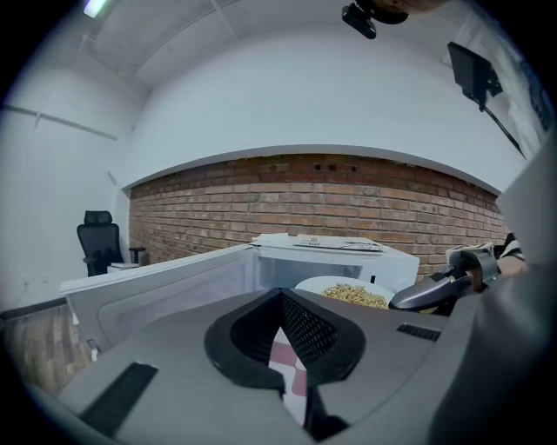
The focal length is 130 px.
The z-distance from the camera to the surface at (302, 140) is 54.4 cm.
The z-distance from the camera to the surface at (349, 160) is 62.1 cm.
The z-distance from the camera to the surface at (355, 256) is 29.2 cm.
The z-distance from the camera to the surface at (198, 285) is 19.3 cm.
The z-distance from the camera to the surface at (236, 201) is 78.1 cm.
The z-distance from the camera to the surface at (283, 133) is 56.5 cm.
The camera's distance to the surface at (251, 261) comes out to 33.6 cm.
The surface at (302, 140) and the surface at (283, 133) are 10.4 cm apart.
